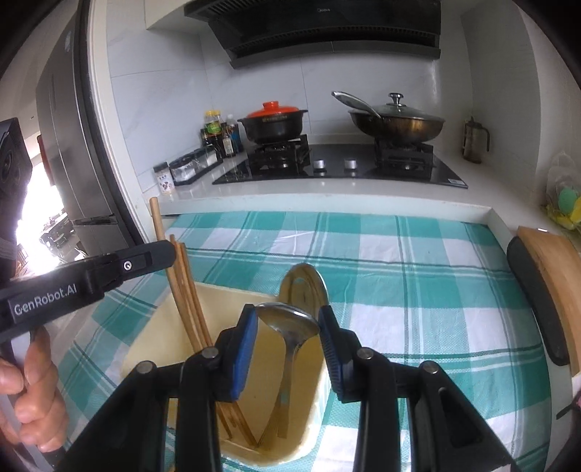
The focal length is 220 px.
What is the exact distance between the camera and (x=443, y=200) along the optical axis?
1.300 ft

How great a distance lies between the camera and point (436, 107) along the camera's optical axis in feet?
2.122

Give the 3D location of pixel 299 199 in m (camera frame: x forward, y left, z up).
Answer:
(0.506, -0.030, 0.120)

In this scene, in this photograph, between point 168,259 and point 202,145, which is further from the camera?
point 202,145

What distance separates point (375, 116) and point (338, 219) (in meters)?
0.307

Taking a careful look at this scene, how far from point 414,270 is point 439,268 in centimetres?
5.2

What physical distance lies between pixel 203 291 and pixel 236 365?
141 mm

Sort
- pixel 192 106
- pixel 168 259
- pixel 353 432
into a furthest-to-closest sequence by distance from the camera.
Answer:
pixel 192 106, pixel 353 432, pixel 168 259

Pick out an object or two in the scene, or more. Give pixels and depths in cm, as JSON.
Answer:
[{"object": "teal checked cloth", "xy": [418, 272], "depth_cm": 32.7}, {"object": "shiny steel spoon", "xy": [289, 320], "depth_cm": 12.3}, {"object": "cream holder", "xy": [153, 334], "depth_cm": 17.4}]

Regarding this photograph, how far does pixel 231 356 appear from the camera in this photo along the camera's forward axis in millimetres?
78

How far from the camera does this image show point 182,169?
2.290 ft

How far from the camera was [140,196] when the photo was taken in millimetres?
635

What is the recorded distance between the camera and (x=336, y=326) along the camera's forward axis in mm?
98

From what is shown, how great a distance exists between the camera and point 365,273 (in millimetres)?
349

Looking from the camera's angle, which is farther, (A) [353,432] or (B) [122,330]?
(B) [122,330]

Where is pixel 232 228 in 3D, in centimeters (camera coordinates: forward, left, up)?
(52.6, 13.2, 5.5)

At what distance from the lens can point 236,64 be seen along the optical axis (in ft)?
2.307

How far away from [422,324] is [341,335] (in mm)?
238
